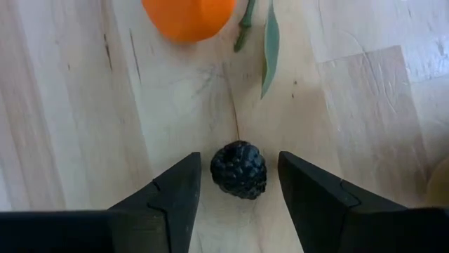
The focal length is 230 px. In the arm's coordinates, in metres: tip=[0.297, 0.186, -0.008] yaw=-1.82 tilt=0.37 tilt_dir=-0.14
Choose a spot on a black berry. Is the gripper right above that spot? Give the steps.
Black berry: at (238, 169)
Where the gripper would land: (245, 164)
Gap right in the image ≈ -0.003 m
Gap up in the image ≈ 0.000 m
Image right, in the arm's axes = (cos(yaw), sin(yaw)) = (cos(-1.82), sin(-1.82)) = (-0.247, -0.969)
Image up, in the arm's axes = (-sin(yaw), cos(yaw)) = (0.969, -0.247)
Move = gap right × image right + gap up × image up = -0.003 × (-0.247, -0.969) + 0.000 × (0.969, -0.247) = (0.001, 0.003) m
Target = tip + move = (0.297, 0.186) + (0.001, 0.003) = (0.298, 0.189) m
Distance to move = √(0.001² + 0.003²) = 0.003 m
Lined up (within 0.02 m)? 0.003 < 0.02, so yes
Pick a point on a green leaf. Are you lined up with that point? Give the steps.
Green leaf: at (271, 49)
Where the gripper would land: (245, 164)
Gap right in the image ≈ 0.013 m
Gap up in the image ≈ 0.054 m
Image right, in the arm's axes = (cos(yaw), sin(yaw)) = (cos(-1.82), sin(-1.82)) = (-0.247, -0.969)
Image up, in the arm's axes = (-sin(yaw), cos(yaw)) = (0.969, -0.247)
Move = gap right × image right + gap up × image up = 0.013 × (-0.247, -0.969) + 0.054 × (0.969, -0.247) = (0.049, -0.026) m
Target = tip + move = (0.297, 0.186) + (0.049, -0.026) = (0.346, 0.160) m
Distance to move = √(0.049² + (-0.026)²) = 0.055 m
Lined up (within 0.02 m)? 0.055 ≥ 0.02, so no
